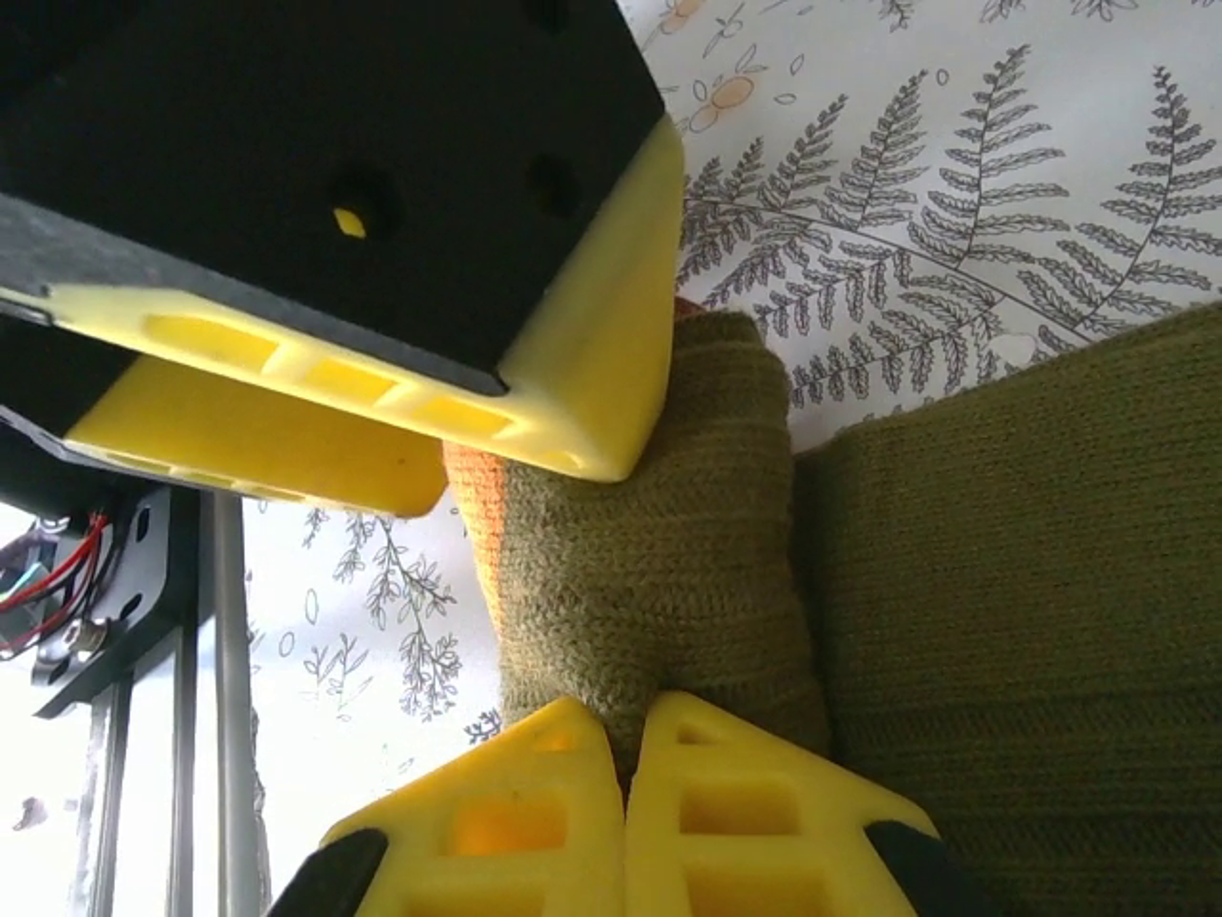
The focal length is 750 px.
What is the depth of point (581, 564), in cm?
9.2
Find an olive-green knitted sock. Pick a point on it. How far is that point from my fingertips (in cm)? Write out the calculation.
Where the fingertips would meet: pixel (626, 742), depth ≈ 9.3 cm
Olive-green knitted sock: pixel (631, 591), depth ≈ 9.0 cm
Forward = object depth − fingertip depth = 9.0 − 9.3 = -0.3 cm
Right of the fingertips ≈ 0.1 cm
Down from the fingertips ≈ -1.9 cm
Distance = √(forward² + right² + down²) = √((-0.3)² + 0.1² + (-1.9)²) = 1.9 cm
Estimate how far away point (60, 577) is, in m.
0.256
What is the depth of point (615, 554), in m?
0.091
